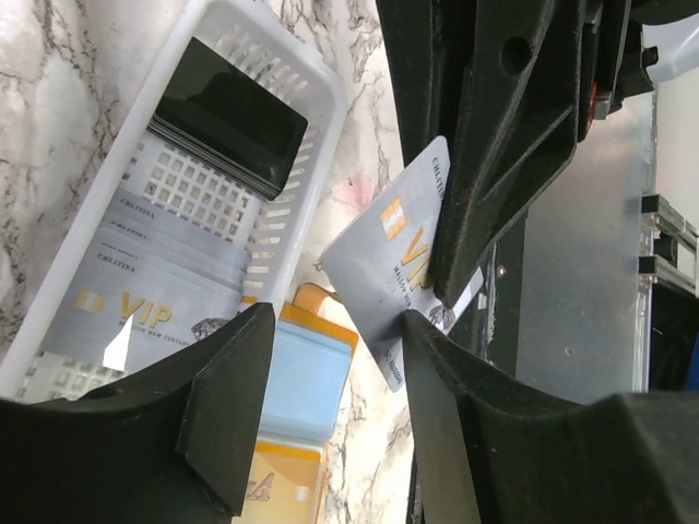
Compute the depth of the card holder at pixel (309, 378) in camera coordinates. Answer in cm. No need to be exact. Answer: Its depth is about 29 cm.
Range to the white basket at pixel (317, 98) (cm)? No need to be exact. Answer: Depth: 28 cm.
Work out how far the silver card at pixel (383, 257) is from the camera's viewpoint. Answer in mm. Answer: It's about 125 mm away.
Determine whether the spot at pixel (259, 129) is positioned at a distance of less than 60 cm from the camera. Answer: Yes.
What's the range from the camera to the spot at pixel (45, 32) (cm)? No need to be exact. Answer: Looks like 21 cm.
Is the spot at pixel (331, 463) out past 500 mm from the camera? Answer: No.
